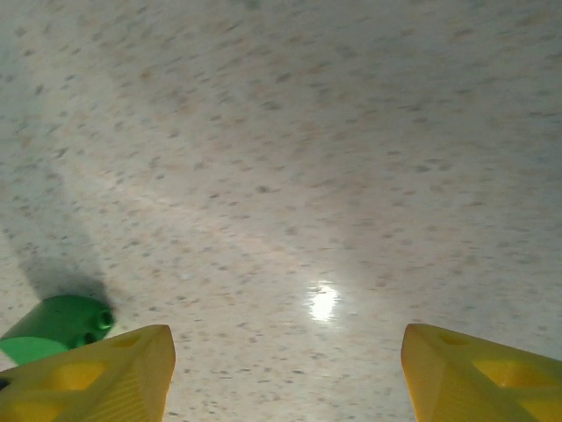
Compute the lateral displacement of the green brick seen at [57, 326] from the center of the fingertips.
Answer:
Close to 0.106 metres to the left.
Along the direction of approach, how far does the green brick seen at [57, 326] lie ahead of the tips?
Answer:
The green brick seen at [57, 326]: 0.050 metres.
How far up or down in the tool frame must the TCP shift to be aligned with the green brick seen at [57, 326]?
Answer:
It's 0.044 metres down in the gripper's frame.
